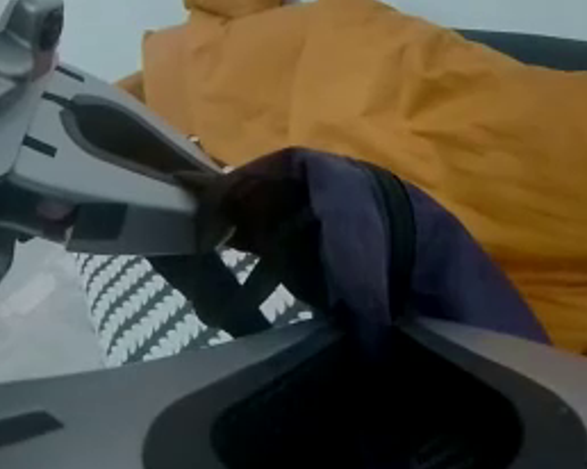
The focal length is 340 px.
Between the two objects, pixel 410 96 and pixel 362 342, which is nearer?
pixel 362 342

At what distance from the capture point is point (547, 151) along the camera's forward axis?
22.5cm

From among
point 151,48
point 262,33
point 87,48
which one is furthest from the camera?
point 87,48

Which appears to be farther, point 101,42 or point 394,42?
point 101,42

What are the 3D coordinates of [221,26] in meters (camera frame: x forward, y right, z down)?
(0.622, -0.164, -0.404)

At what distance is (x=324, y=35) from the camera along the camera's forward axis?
1.186 ft

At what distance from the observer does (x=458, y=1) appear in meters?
0.376

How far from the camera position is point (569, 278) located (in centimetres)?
24.3

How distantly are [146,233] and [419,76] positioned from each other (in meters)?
0.283

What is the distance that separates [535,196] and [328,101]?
24.3cm

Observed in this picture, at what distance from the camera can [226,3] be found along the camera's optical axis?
661 millimetres

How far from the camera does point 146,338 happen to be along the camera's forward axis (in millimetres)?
540

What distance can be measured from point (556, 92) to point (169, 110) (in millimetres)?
1068

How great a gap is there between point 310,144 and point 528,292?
292 millimetres

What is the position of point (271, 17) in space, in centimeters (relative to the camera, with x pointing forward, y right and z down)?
(50.8, -5.3, -35.4)

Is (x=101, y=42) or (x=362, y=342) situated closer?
(x=362, y=342)

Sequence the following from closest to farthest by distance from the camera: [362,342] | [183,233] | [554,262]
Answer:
[362,342] → [183,233] → [554,262]

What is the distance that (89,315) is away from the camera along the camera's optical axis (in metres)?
0.653

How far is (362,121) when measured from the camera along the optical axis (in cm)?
34.1

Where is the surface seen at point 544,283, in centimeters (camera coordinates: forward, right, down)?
(25.8, 21.7, 5.5)

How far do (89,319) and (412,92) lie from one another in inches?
26.62

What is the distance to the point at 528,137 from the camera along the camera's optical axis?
23.6 centimetres

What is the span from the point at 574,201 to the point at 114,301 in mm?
687
